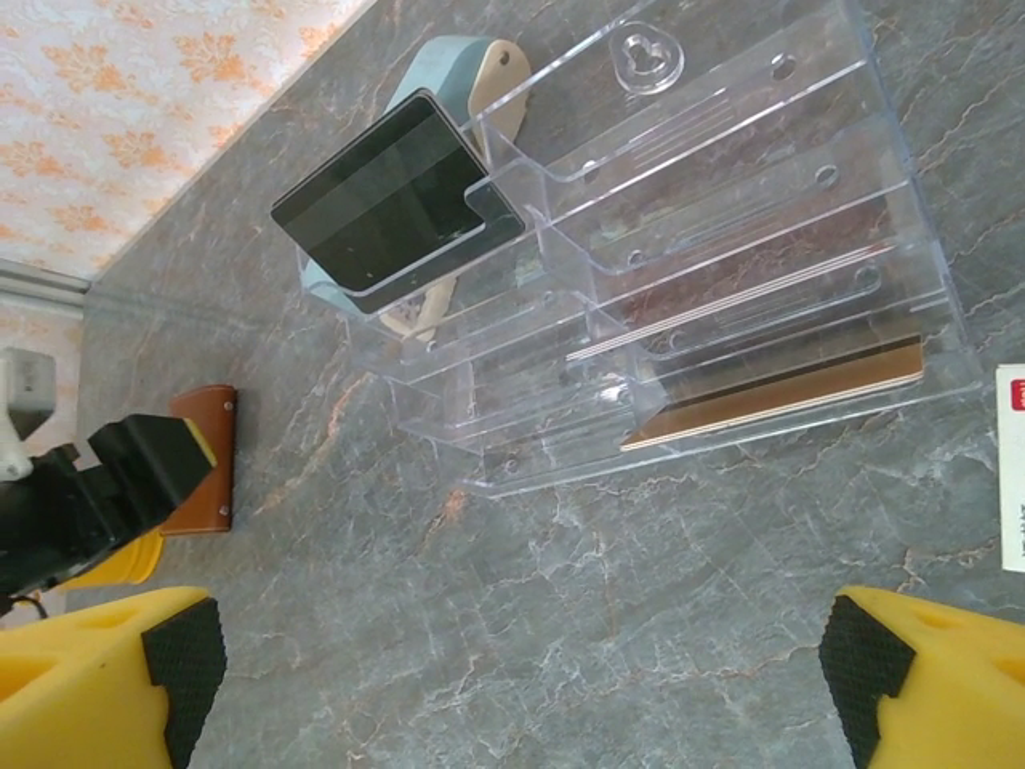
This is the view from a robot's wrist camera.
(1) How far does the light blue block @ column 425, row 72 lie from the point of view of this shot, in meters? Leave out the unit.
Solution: 0.291
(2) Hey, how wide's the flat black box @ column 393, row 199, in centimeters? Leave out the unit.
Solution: 5.5
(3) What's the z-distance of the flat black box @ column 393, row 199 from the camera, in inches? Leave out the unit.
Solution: 8.4
